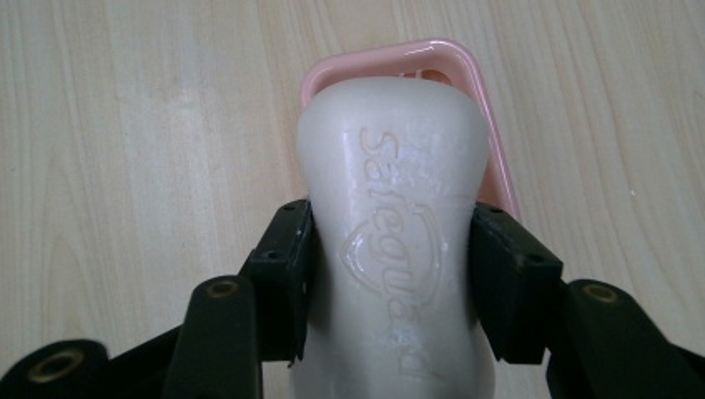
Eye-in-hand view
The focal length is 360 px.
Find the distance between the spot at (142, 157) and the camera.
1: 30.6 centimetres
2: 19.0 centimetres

2

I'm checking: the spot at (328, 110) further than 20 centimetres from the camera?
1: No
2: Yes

1

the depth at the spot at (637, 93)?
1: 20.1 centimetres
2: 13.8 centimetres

1

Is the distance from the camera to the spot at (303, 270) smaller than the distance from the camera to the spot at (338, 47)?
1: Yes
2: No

1

